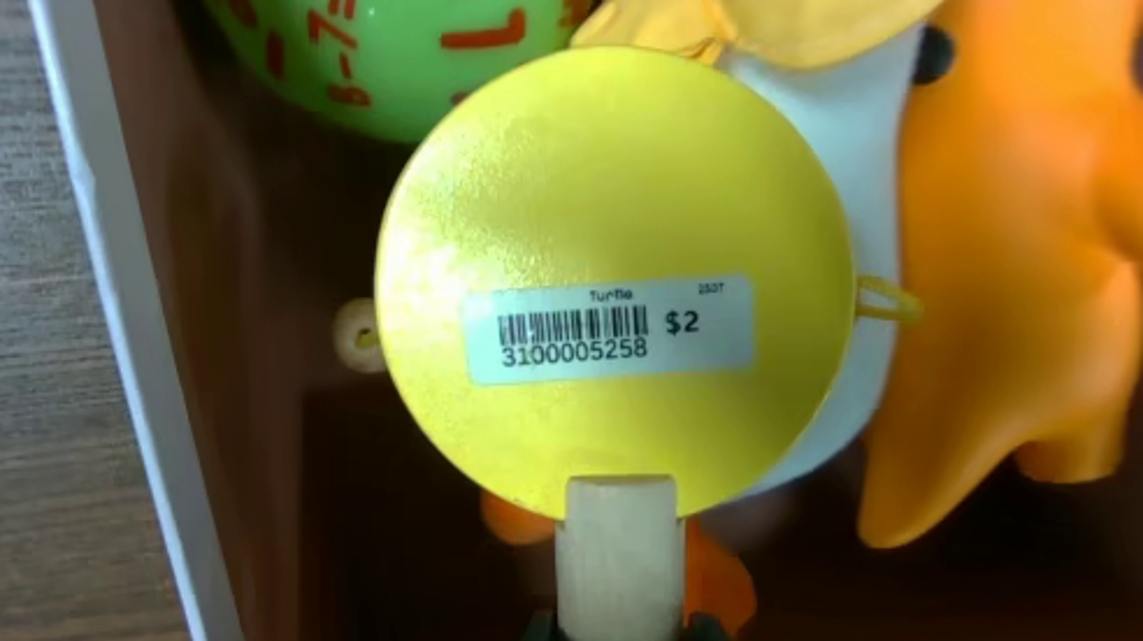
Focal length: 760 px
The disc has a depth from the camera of 0.08 meters.
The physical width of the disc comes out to 0.05 meters.
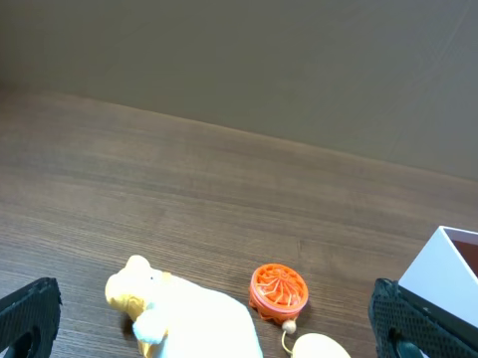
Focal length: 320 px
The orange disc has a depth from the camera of 0.28 meters.
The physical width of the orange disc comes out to 0.05 meters.
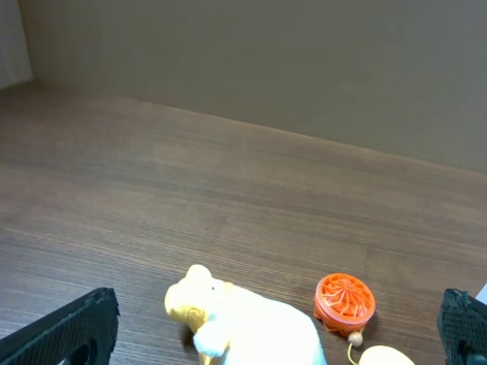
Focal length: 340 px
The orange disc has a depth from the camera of 0.28 meters.
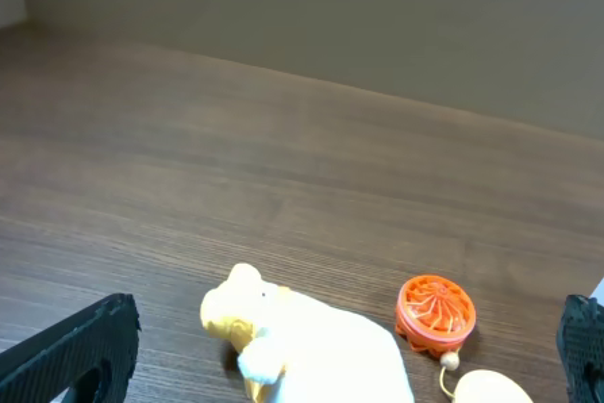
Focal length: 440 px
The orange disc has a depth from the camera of 0.28 meters.
